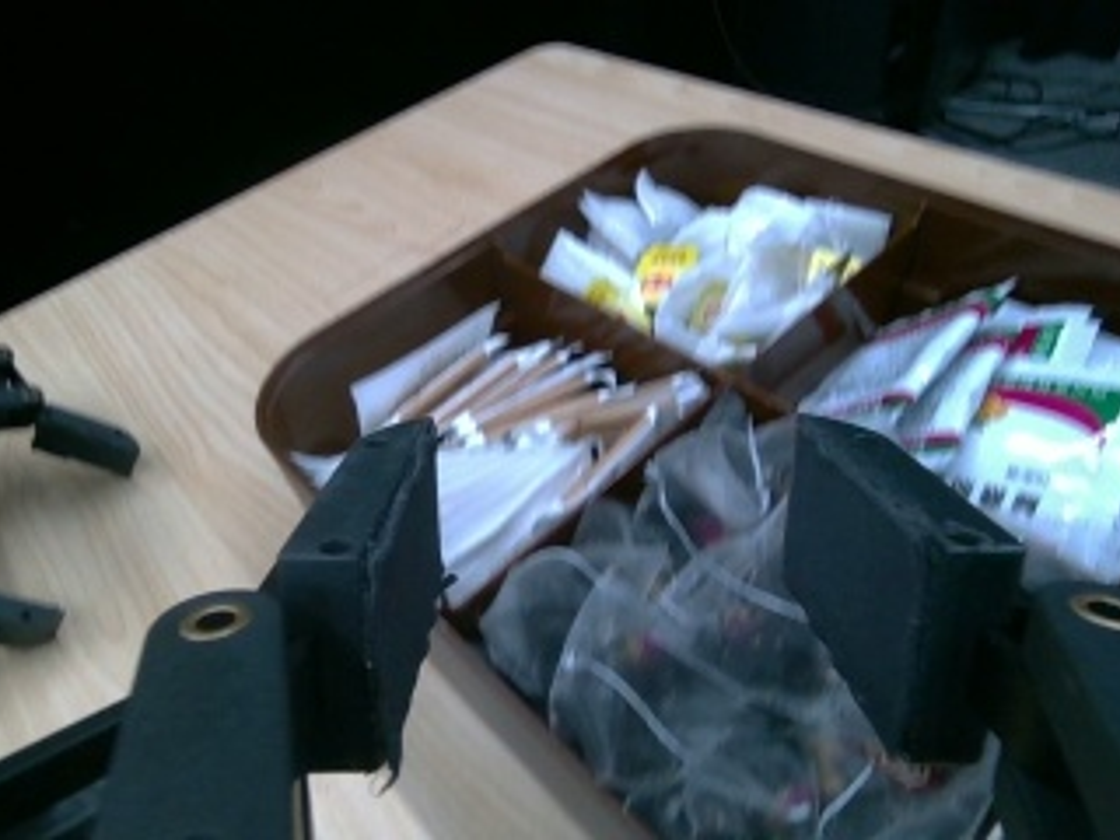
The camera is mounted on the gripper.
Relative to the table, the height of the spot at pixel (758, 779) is 5.3 cm.
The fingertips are 15.0 cm off the table.
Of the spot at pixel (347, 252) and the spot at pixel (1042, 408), the spot at pixel (1042, 408) is higher.
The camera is 23.7 cm above the table.
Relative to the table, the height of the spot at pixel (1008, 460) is 4.7 cm.
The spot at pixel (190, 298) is 0.0 cm above the table.
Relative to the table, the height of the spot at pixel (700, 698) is 5.5 cm.
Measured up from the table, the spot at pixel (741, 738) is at 5.4 cm.
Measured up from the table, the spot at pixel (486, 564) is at 5.0 cm.
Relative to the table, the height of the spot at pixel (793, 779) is 5.1 cm.
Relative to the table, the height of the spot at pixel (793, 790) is 5.2 cm.
